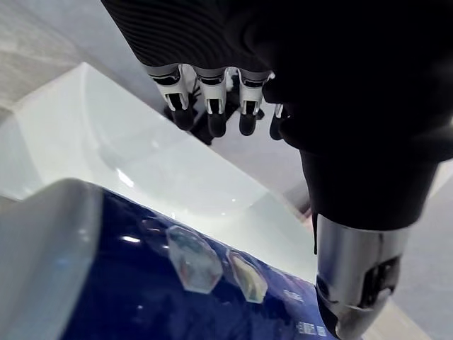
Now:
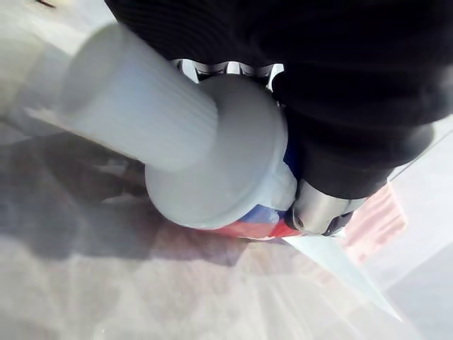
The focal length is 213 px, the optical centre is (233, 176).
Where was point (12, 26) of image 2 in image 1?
out of view
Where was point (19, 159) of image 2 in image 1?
out of view
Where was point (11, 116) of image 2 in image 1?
out of view
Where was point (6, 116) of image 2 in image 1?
out of view
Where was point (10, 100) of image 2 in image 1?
out of view
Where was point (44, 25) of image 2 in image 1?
out of view
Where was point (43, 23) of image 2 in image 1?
out of view
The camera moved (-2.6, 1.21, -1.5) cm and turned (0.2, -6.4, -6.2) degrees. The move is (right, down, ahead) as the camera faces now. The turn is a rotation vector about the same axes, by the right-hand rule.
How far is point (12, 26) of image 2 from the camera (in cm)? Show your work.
In image 1: out of view, so can't triangulate
Estimated depth ≈ 11.3 cm
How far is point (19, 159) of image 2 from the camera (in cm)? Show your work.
In image 1: out of view, so can't triangulate
Estimated depth ≈ 5.3 cm
